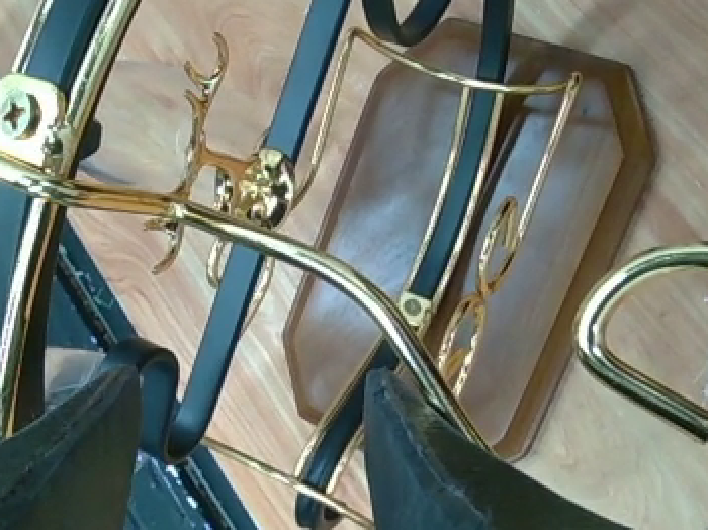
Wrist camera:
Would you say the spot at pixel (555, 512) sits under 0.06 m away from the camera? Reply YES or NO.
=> NO.
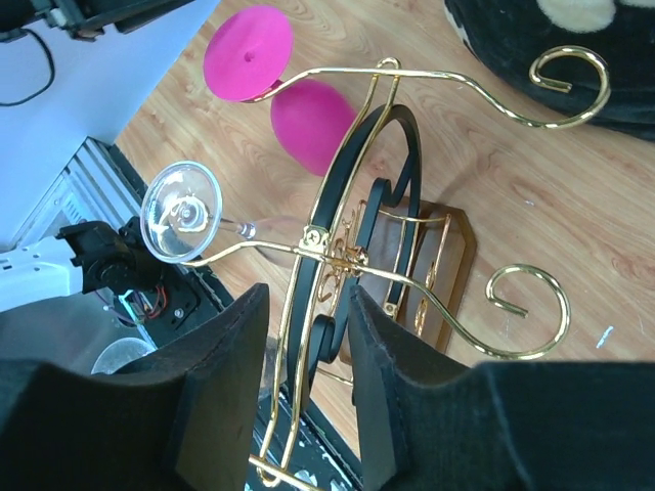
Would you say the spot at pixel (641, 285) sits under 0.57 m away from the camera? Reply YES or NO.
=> YES.
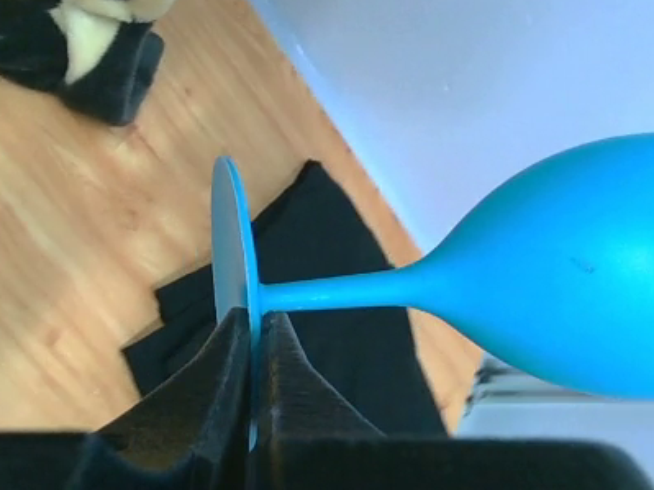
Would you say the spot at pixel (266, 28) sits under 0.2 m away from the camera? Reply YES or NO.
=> NO.
